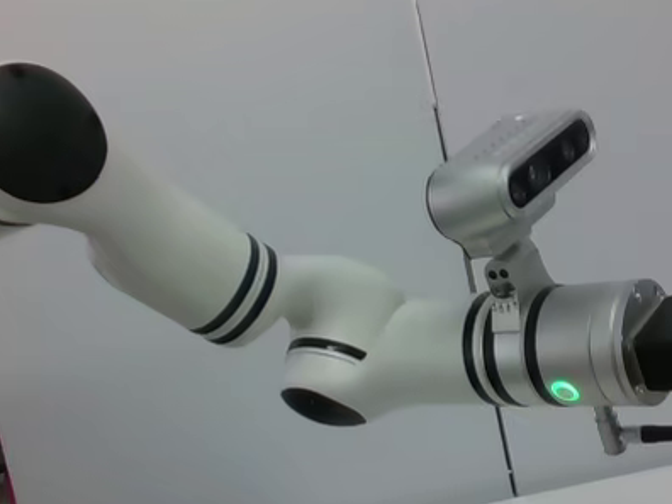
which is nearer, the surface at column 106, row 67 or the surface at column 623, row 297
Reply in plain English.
The closer one is the surface at column 623, row 297.
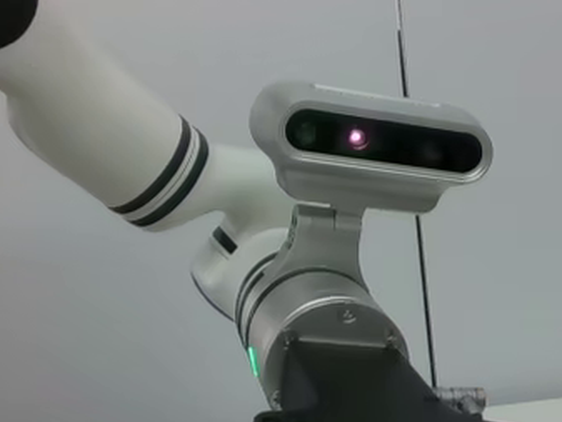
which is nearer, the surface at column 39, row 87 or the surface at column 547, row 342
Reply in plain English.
The closer one is the surface at column 39, row 87.
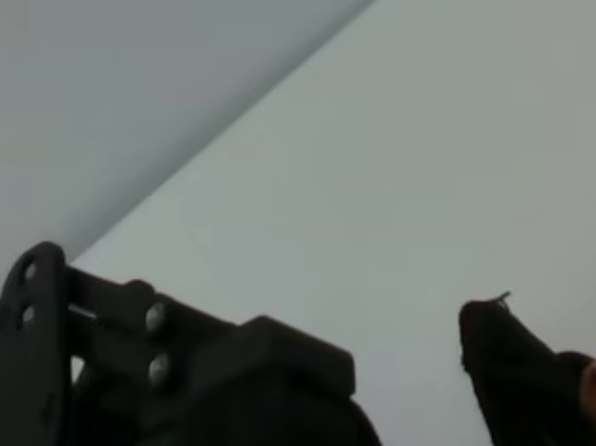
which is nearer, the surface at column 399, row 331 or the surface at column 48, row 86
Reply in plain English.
The closer one is the surface at column 399, row 331.
